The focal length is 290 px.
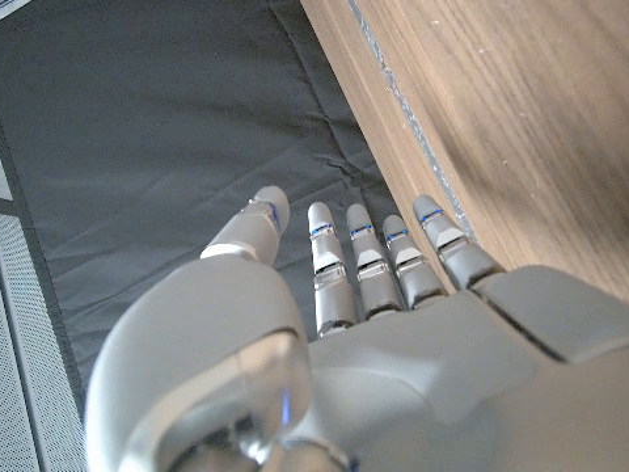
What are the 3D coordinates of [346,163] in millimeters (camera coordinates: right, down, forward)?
(64, -129, 567)

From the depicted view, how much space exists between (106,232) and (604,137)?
2.735ft

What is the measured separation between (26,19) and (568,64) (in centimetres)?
114.5

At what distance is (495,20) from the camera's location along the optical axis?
0.118 meters

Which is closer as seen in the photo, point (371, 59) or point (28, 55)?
point (371, 59)

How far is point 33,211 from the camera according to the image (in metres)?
0.757

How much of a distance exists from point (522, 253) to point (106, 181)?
0.815 metres

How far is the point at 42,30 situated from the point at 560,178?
3.608ft

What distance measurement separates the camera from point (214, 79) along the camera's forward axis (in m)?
0.648

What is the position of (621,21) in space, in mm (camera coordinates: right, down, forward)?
(83, -53, 75)

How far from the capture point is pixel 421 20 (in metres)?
0.176

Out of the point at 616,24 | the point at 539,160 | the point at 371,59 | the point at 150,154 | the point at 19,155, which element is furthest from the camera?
the point at 19,155

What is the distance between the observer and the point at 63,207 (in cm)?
73.5

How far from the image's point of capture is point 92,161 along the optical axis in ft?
2.359

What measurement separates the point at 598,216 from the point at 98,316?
0.859 metres

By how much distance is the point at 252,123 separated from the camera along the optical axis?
62.1 cm

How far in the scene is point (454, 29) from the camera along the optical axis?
149mm

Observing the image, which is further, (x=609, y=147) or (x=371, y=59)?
(x=371, y=59)

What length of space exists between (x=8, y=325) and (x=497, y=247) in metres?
1.694

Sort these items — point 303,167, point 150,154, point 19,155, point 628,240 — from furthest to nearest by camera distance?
point 19,155, point 150,154, point 303,167, point 628,240

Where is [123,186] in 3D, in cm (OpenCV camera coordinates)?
(-42.9, -10.2, 69.4)

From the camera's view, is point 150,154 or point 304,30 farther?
point 150,154

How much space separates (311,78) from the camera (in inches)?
23.43
